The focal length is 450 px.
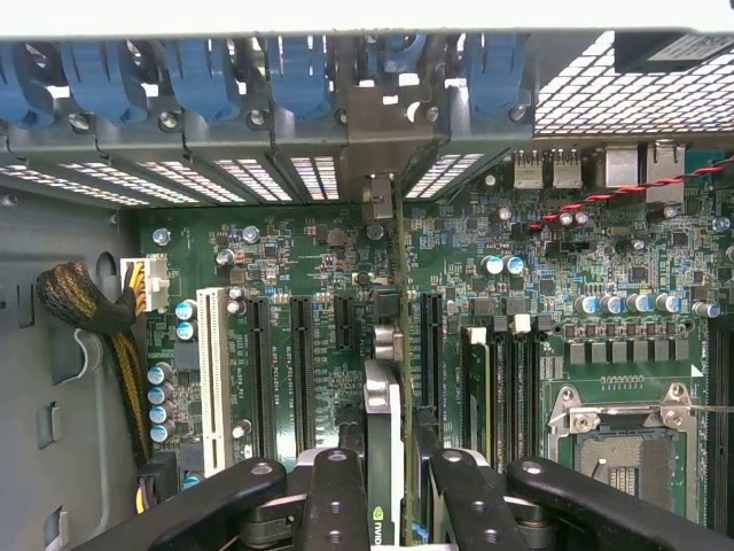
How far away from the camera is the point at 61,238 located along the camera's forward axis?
0.165 meters

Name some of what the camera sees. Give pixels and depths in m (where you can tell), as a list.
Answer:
- gpu [387,379]: 0.156 m
- pale metal bracket [380,195]
- green motherboard [551,287]: 0.219 m
- blue plastic clips [298,76]: 0.091 m

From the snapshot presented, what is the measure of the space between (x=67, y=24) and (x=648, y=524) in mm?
122

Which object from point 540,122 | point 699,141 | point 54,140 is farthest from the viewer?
point 699,141

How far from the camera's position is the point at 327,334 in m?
0.217

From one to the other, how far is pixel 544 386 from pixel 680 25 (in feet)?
0.602

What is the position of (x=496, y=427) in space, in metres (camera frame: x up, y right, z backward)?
(-0.071, 0.063, -0.218)

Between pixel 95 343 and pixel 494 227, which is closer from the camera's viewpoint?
pixel 95 343

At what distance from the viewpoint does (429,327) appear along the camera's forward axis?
21.0cm

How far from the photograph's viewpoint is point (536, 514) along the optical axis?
9.2 centimetres

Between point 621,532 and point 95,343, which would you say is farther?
point 95,343

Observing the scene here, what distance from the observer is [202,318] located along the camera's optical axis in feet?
0.663

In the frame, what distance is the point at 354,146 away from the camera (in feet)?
0.356

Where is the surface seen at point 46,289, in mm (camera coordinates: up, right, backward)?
(-3, -103, -143)

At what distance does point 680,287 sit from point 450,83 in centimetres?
18.6

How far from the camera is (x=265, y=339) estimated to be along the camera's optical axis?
213 millimetres

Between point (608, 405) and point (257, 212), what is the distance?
19.6 cm

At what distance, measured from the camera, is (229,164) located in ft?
0.412
